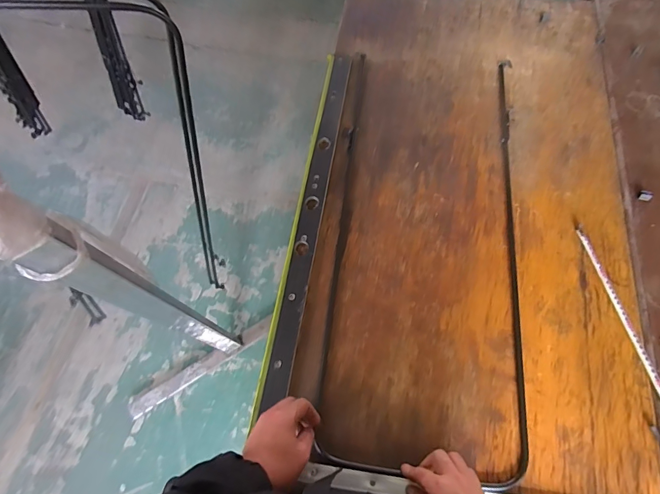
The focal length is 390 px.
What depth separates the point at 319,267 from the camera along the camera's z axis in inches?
29.13

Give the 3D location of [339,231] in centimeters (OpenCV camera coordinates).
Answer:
(2.1, -2.9, 77.0)

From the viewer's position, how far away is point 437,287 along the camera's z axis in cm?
71.1

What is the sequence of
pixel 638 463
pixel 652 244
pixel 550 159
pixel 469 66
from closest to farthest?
pixel 638 463 → pixel 652 244 → pixel 550 159 → pixel 469 66

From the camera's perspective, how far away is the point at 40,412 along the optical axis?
137.5 centimetres

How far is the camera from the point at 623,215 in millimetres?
748

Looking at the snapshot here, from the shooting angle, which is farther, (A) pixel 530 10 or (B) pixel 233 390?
(B) pixel 233 390

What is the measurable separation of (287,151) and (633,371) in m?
1.480

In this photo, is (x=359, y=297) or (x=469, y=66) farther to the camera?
(x=469, y=66)

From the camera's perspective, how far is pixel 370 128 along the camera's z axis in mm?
873

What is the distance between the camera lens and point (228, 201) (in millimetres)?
1699

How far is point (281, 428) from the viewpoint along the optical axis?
20.34 inches

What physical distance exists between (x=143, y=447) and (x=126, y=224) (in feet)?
2.872

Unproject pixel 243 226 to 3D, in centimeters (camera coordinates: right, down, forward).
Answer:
(-36.2, -8.5, 166.4)

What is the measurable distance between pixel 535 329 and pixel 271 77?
5.735 feet

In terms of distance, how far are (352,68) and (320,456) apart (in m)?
0.841

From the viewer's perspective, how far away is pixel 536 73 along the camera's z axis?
3.013 ft

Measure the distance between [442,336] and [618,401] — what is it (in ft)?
0.963

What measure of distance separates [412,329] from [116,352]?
1.254 meters

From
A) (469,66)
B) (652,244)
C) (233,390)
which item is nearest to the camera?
(652,244)

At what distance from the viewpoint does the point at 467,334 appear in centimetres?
67.4

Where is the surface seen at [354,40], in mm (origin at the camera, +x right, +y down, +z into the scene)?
(63, -514, 990)

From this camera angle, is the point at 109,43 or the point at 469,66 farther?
the point at 109,43
